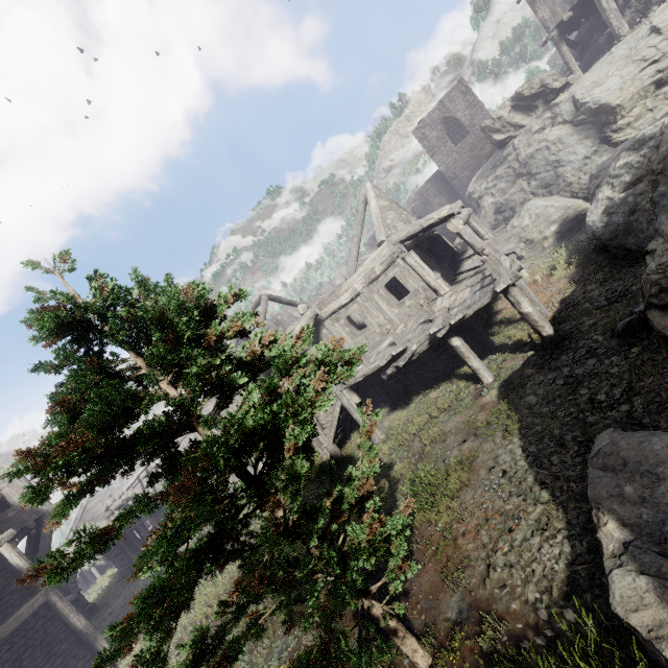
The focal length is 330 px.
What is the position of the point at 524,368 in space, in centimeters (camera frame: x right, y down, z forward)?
(563, 103, 987)

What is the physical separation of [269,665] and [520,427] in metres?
8.03

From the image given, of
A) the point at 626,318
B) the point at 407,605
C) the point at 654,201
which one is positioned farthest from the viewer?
the point at 654,201

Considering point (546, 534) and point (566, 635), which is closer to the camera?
point (566, 635)

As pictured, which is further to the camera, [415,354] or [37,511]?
[37,511]

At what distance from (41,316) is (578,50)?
2894 centimetres

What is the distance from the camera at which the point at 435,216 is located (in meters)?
11.9

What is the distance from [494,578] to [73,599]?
99.5 feet

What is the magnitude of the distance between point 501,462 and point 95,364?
7.95 metres

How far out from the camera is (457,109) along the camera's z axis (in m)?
31.3

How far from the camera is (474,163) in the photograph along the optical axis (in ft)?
106

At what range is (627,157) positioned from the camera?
1048 cm

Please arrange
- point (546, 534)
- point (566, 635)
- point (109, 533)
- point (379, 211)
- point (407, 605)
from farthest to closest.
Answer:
point (379, 211)
point (407, 605)
point (546, 534)
point (566, 635)
point (109, 533)

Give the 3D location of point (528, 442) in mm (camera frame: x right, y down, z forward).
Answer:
(4316, 2395, 7406)

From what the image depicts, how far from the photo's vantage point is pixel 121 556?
27.9 metres

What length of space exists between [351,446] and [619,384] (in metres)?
10.5

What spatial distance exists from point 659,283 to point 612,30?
21.7 m

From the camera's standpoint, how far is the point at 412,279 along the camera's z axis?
1288 centimetres

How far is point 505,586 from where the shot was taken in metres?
5.32

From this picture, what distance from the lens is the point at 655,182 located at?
30.2 ft

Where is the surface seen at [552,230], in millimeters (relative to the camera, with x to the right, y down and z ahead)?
(10997, -5223, 16797)

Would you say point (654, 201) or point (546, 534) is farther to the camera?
point (654, 201)

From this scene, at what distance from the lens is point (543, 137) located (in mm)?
17500
